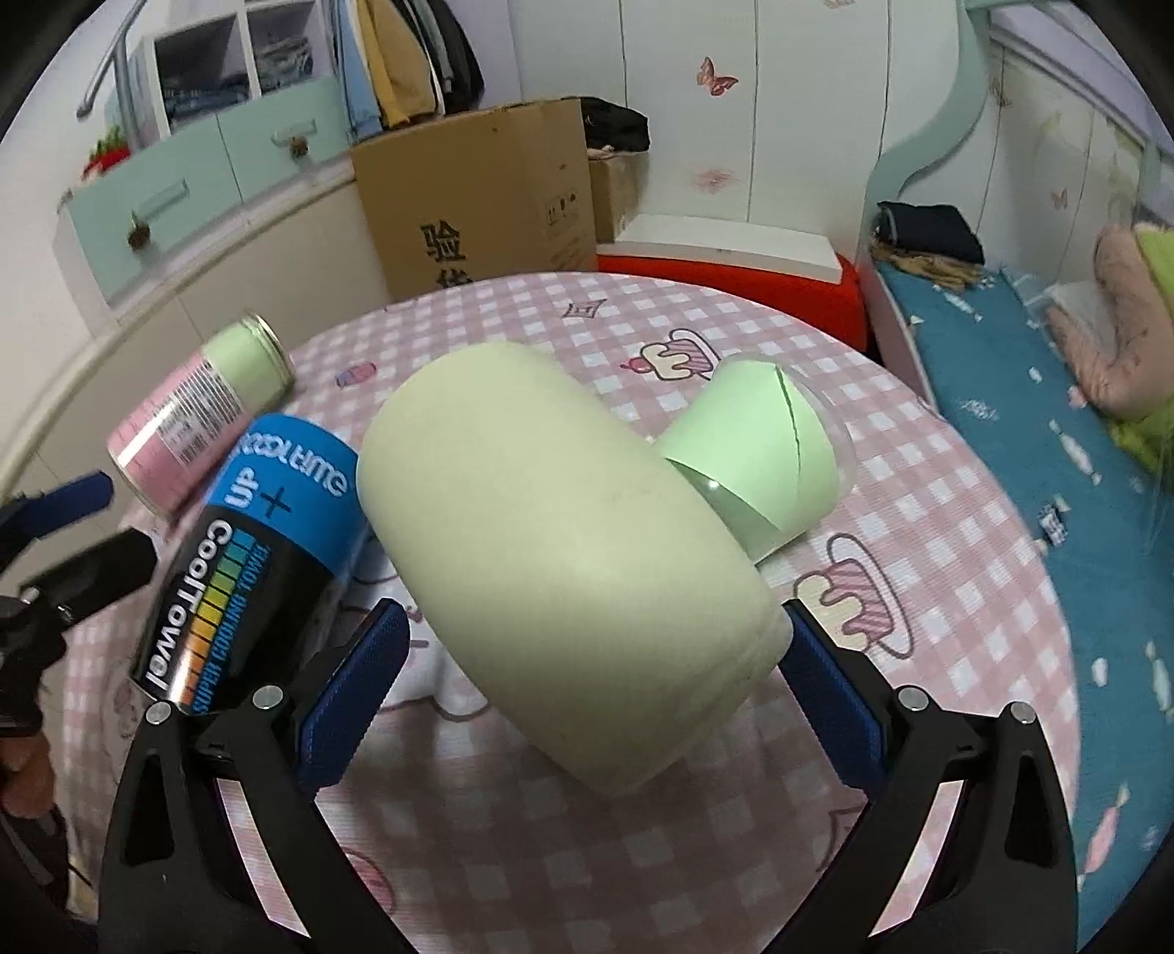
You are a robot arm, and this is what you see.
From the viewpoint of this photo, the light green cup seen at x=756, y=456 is 0.117 m away.
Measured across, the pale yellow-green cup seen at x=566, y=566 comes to 0.063 m.
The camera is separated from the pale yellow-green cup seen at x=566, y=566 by 0.080 m.
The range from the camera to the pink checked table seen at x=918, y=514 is 0.155 m.
